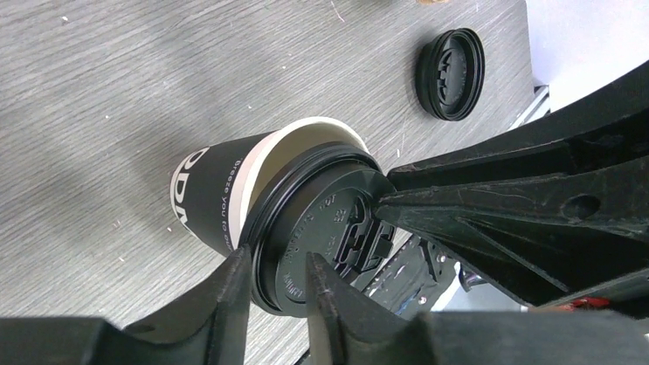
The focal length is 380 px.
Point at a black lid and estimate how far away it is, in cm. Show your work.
Pixel: (451, 65)
Edge pixels: (446, 120), (453, 30)
Size in pixels = √((453 − 446)² + (120 − 30)²) = 90 px
True size ≈ 8.9 cm
Distance = focal length × true size ÷ size in pixels = 380 × 8.9 ÷ 90 = 37.6 cm
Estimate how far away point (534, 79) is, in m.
0.61
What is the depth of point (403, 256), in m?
0.42
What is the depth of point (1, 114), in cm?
18.6
